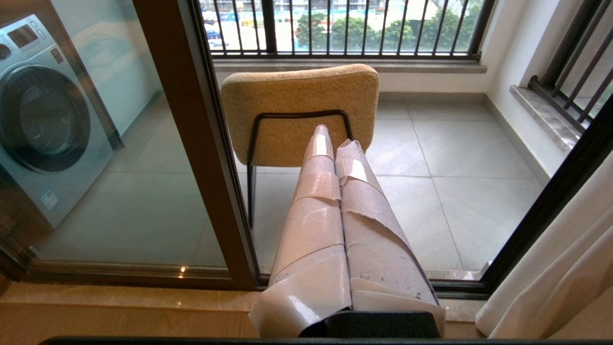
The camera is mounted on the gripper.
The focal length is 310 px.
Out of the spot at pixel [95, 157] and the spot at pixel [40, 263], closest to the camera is the spot at pixel [95, 157].
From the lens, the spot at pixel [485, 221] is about 1.6 metres away.
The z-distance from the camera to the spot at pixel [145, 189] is 1.0 metres.
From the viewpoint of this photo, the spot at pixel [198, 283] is 1.3 metres away.
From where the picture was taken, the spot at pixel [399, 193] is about 1.8 metres away.
